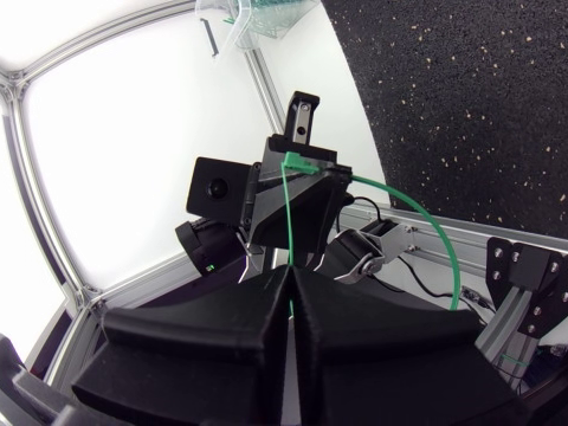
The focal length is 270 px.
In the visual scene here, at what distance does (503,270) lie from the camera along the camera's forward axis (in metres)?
0.270

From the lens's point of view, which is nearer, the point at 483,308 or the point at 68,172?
the point at 483,308

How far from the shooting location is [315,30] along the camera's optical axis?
454 mm

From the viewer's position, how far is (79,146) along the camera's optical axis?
57.1 centimetres

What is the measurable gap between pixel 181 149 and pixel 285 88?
33.2cm

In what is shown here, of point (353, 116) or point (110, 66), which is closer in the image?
point (353, 116)

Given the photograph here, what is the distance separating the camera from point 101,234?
634 mm

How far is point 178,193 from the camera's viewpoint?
0.708 m

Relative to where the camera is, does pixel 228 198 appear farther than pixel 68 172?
No

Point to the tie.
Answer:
[290, 225]

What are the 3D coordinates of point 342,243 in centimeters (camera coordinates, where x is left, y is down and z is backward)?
(-10.2, 5.3, -46.2)

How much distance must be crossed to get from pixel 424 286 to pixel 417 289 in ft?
0.112

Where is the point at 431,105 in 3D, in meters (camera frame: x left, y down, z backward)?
(-0.205, -0.148, -0.313)

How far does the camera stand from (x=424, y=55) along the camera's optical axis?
27.8cm

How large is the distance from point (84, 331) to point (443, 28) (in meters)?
0.930

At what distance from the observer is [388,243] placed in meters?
0.446

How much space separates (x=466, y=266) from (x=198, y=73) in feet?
2.590

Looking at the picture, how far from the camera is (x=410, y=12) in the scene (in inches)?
9.99
